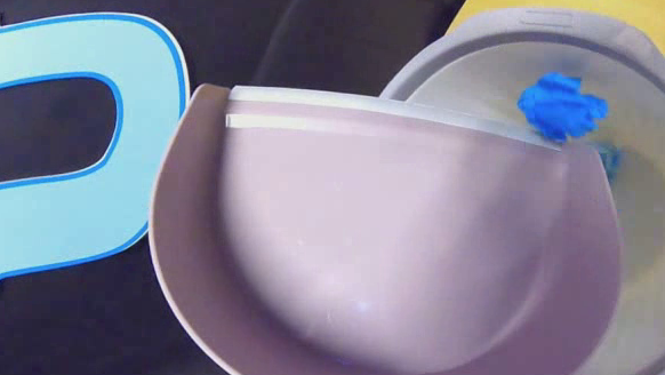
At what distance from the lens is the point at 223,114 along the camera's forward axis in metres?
0.171

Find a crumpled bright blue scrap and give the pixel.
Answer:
(560, 106)

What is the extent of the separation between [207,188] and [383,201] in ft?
0.258

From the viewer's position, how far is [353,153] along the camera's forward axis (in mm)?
162

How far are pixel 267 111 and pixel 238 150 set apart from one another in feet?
0.079

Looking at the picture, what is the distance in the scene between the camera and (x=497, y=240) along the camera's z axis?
0.468 ft

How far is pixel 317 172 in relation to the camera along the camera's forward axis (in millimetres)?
162

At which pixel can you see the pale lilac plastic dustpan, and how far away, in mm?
(382, 244), 151 mm

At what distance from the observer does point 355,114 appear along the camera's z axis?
6.40 inches

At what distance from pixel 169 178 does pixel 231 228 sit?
0.123 feet

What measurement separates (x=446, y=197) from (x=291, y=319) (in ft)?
0.289

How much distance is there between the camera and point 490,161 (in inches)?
6.04

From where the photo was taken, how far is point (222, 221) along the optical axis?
0.515ft

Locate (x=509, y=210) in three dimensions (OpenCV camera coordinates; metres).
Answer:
(0.076, 0.010, 0.146)

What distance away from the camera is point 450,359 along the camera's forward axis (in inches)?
4.92

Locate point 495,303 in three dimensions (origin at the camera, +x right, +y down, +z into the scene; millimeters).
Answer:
(67, 54, 133)
